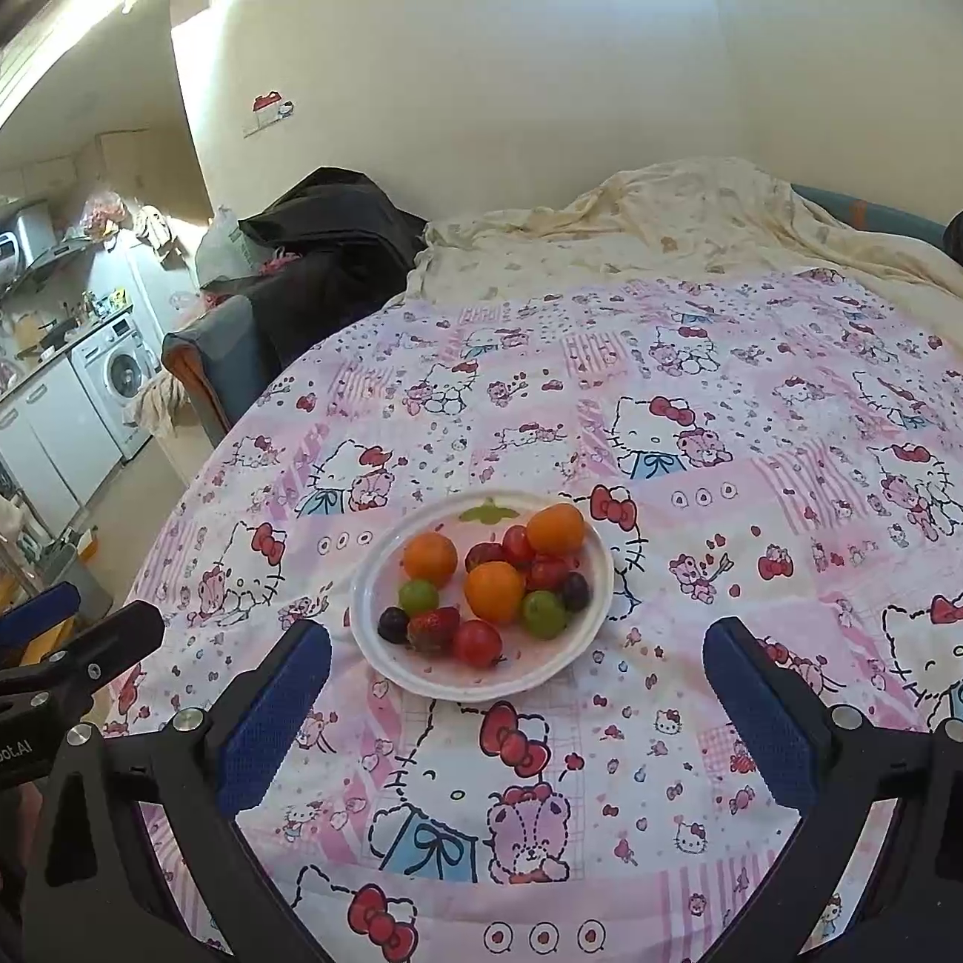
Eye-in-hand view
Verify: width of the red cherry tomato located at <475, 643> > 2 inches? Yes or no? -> No
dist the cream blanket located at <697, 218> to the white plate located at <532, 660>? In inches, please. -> 53.6
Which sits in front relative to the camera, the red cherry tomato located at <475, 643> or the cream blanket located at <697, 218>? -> red cherry tomato
